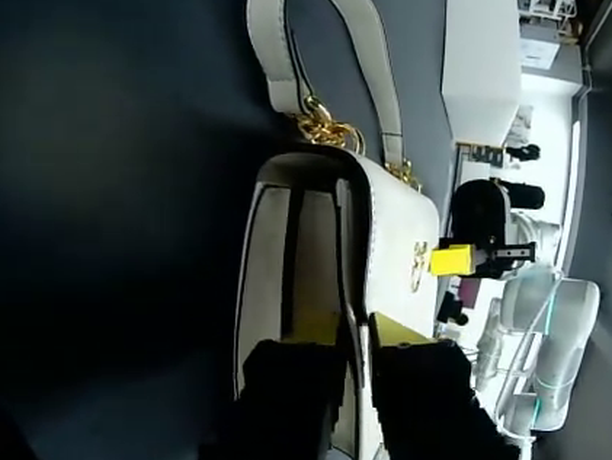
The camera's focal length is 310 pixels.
Input: Please compare the spot at pixel (295, 131) and the handbag seen at (327, 255) and say which is nearer to the camera.
Output: the handbag seen at (327, 255)
Input: Which one's nearer, the strap seen at (368, 37) or the spot at pixel (588, 139)?
Output: the strap seen at (368, 37)
Input: how far is it the handbag seen at (327, 255) to the strap seen at (368, 37)
Output: 13.7 centimeters
Input: Can you tell if the spot at pixel (528, 105) is more than 1000 centimeters away from the camera?
Output: no
